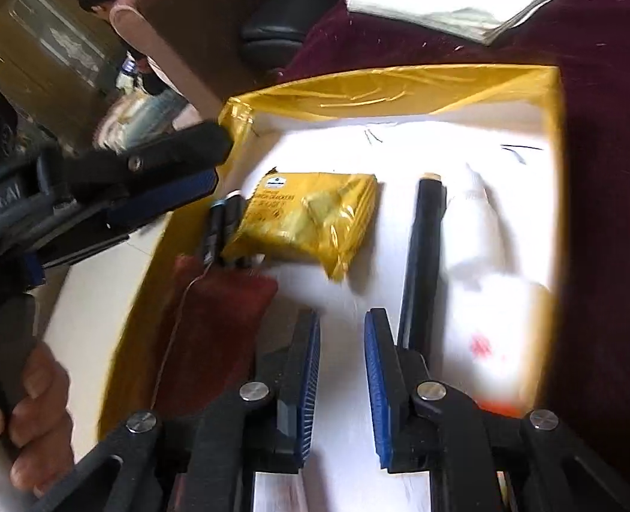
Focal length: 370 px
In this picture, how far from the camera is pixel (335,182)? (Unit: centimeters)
About 19.8 centimeters.
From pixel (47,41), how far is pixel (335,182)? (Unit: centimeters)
Around 299.6 centimeters, point to point.
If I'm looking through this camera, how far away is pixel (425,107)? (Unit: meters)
About 0.193 meters.
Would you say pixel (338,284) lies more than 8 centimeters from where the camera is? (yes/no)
yes
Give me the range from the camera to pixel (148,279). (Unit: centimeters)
I'd estimate 21.7 centimeters.
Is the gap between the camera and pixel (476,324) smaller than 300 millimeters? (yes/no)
yes
